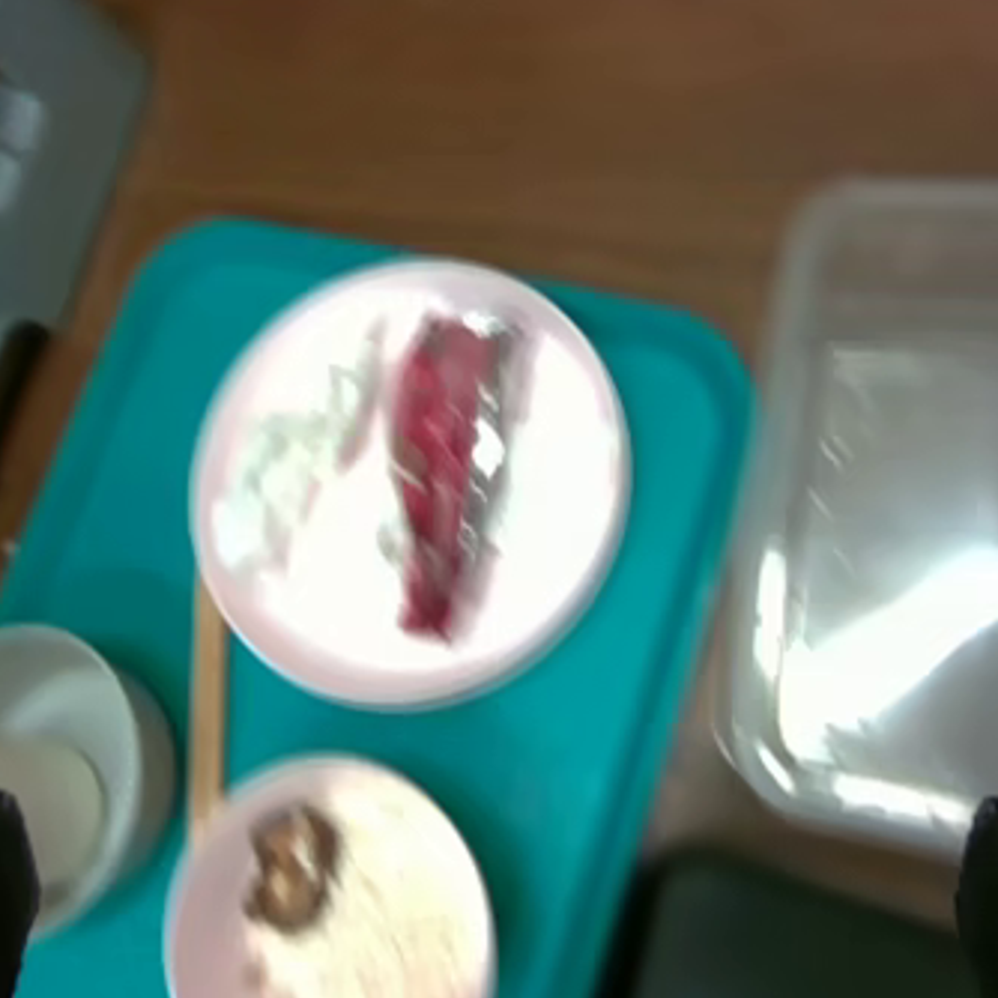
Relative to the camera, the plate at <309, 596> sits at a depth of 411 millimetres.
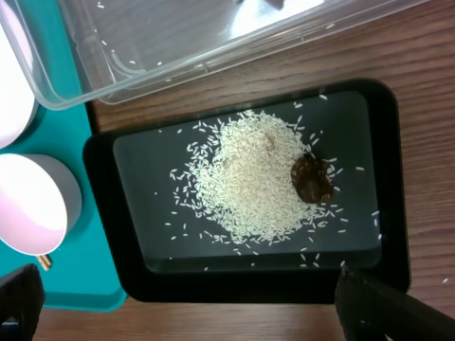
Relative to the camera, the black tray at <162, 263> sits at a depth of 358 millimetres.
